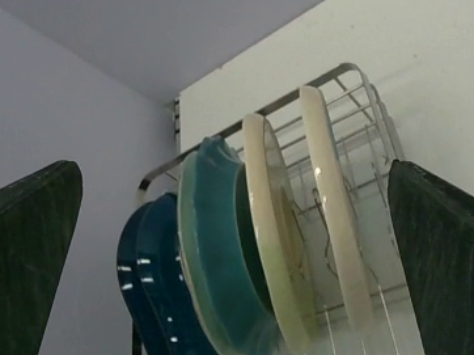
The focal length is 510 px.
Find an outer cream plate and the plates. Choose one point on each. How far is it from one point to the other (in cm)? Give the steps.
Outer cream plate: pixel (334, 212), depth ≈ 32.4 cm
Plates: pixel (223, 265), depth ≈ 38.1 cm
Gap across the image ≈ 8.9 cm
Depth gap = 38.1 − 32.4 = 5.7 cm
Total distance = √(gap across the image² + depth gap²) = √(8.9² + 5.7²) = 10.6 cm
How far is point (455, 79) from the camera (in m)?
0.522
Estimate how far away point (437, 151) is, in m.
0.500
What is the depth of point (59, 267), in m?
0.135
